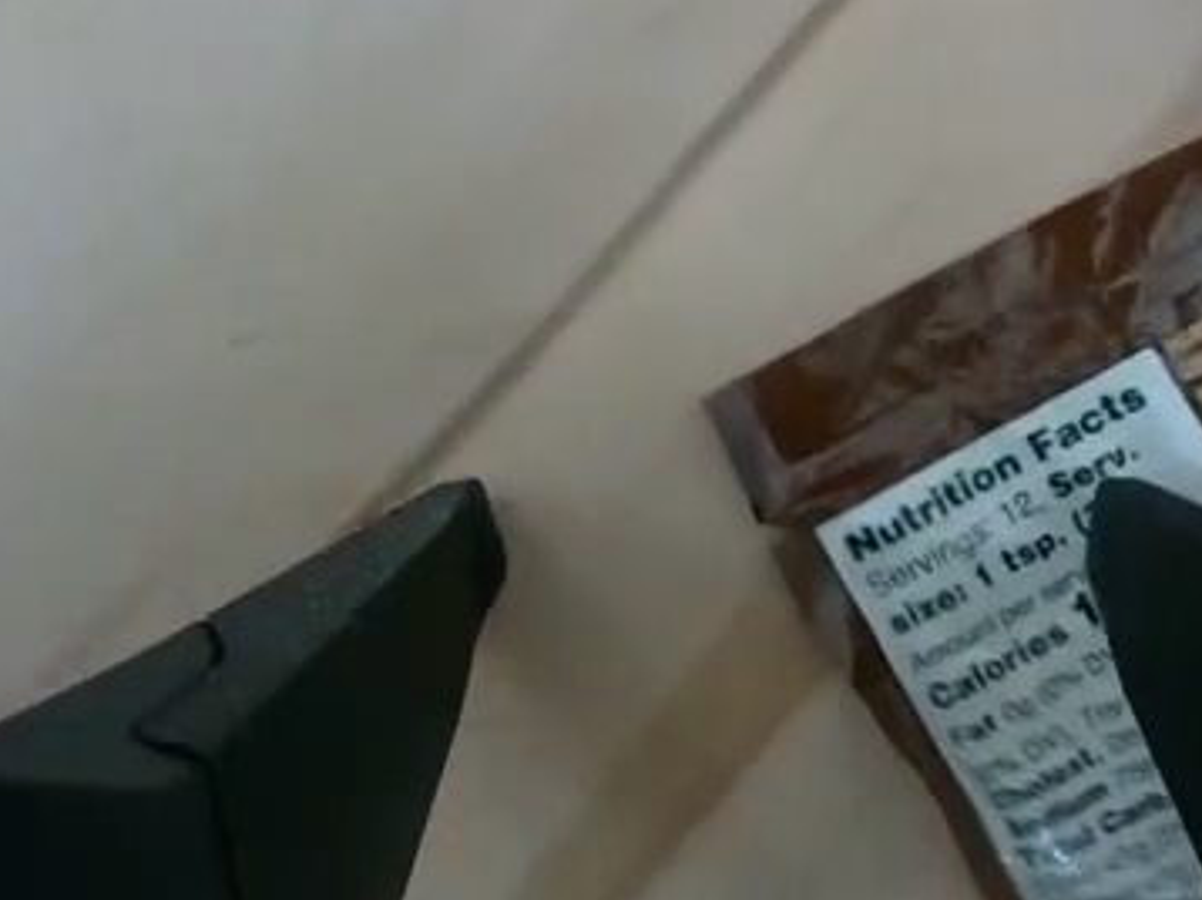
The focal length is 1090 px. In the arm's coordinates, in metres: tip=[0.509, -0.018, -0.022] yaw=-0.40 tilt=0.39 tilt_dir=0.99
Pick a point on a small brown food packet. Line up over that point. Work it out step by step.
Small brown food packet: pixel (1183, 361)
Spot straight below the gripper: (788, 526)
Error right in the image ~ 0.035 m
Error up in the image ~ 0.016 m
Image right, in the arm's axes = (cos(yaw), sin(yaw)) = (cos(-0.40), sin(-0.40)) = (0.921, -0.389)
Image up, in the arm's axes = (-sin(yaw), cos(yaw)) = (0.389, 0.921)
Move = error right * image right + error up * image up = 0.035 * (0.921, -0.389) + 0.016 * (0.389, 0.921) = (0.038, 0.001) m
Goal = tip + move = (0.509, -0.018) + (0.038, 0.001) = (0.547, -0.017) m
Distance to move = sqrt(0.038**2 + 0.001**2) = 0.038 m
Lined up already (within 0.02 m)? 0.038 >= 0.02, so no
